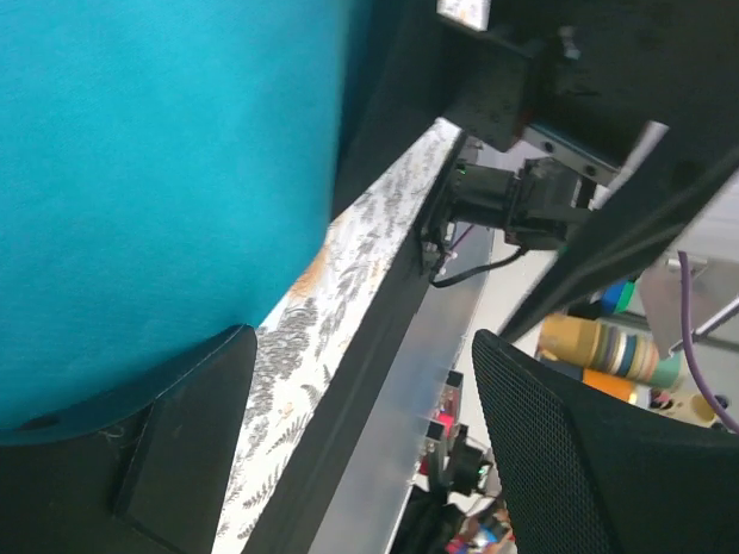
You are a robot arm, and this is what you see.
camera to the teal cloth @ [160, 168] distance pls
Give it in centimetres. 12.4
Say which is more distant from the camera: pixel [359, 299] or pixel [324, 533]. pixel [324, 533]
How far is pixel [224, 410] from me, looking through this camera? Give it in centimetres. 12.1
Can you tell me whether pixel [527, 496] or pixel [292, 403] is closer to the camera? pixel [527, 496]
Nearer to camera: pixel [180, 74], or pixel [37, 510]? pixel [37, 510]
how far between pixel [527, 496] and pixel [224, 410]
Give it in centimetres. 7.6
